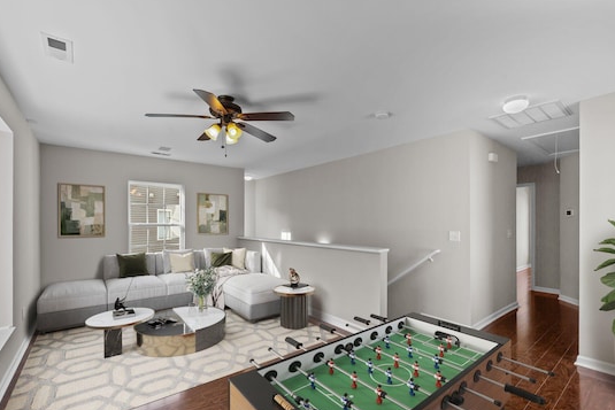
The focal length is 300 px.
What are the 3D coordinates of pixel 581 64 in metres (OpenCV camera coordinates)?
(2.08, -1.06, 2.38)

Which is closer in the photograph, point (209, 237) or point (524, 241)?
point (209, 237)

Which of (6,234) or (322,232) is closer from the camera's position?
(6,234)

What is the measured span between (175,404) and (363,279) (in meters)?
2.43

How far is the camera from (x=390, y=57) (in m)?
2.30

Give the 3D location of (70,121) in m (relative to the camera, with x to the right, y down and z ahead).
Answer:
(-2.87, -1.01, 3.69)

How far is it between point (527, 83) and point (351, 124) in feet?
5.80

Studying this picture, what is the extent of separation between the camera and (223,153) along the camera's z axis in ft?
17.6

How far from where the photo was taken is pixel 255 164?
21.1ft

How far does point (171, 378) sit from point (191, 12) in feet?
9.62

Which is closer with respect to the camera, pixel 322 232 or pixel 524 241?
pixel 322 232

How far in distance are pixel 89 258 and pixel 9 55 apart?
11.9 ft

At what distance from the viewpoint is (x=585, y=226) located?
2977mm

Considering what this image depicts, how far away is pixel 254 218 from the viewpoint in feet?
28.8

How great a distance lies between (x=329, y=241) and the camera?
595 cm

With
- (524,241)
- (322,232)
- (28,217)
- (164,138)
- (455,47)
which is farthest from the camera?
(524,241)

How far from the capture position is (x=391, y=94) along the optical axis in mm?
2950

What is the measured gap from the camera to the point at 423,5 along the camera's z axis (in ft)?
5.74

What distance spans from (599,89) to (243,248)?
17.6 feet

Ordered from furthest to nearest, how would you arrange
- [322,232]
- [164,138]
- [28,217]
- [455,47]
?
[322,232] > [164,138] > [28,217] > [455,47]

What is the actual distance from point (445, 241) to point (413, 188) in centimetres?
89

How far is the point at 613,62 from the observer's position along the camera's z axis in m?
2.35

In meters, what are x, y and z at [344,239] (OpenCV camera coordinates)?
(0.68, 0.65, 5.59)
